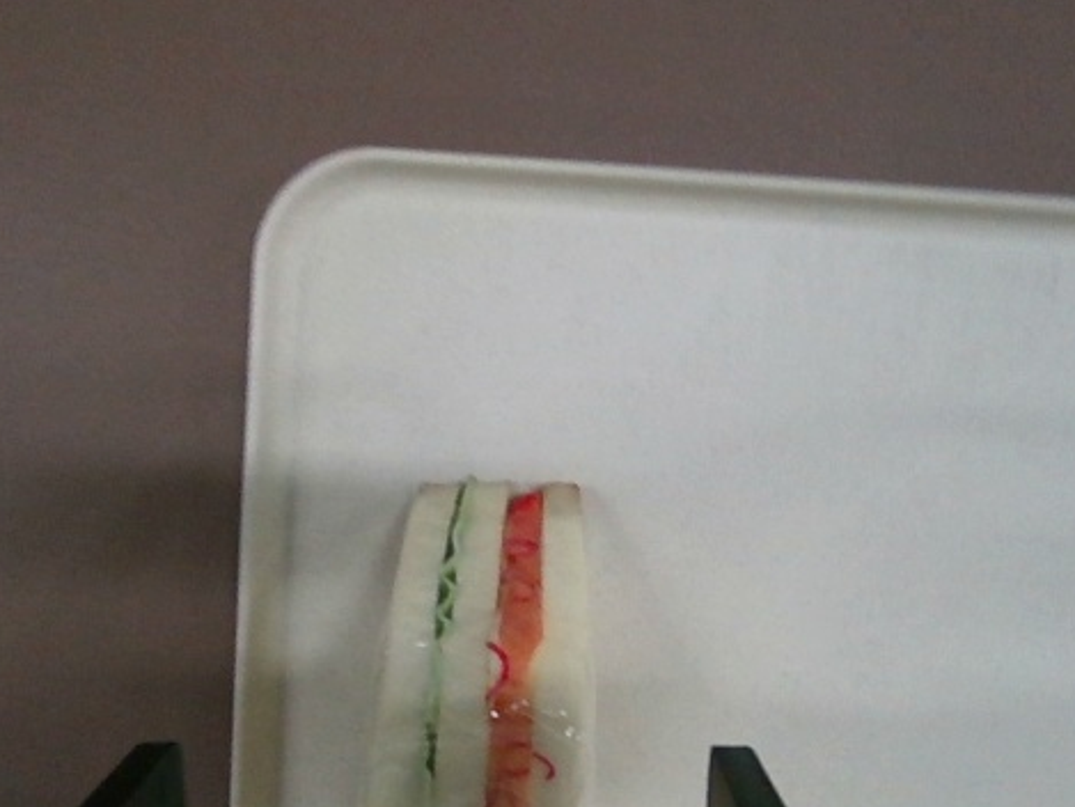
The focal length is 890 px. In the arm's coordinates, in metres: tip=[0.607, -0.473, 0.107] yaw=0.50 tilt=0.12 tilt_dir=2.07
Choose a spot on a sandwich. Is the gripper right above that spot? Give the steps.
Sandwich: pixel (482, 760)
Going straight down, the gripper lands at: (458, 730)
Gap right in the picture: about 0.005 m
Gap up in the picture: about -0.005 m
Picture right, in the arm's axes = (cos(yaw), sin(yaw)) = (cos(0.50), sin(0.50)) = (0.878, 0.479)
Picture up, in the arm's axes = (-sin(yaw), cos(yaw)) = (-0.479, 0.878)
Move = gap right * picture right + gap up * picture up = 0.005 * (0.878, 0.479) + (-0.005) * (-0.479, 0.878) = (0.007, -0.002) m
Target = tip + move = (0.607, -0.473) + (0.007, -0.002) = (0.614, -0.475) m
Length of the move = sqrt(0.007^2 + (-0.002)^2) = 0.007 m
Lined up (within 0.02 m)? 0.007 < 0.02, so yes
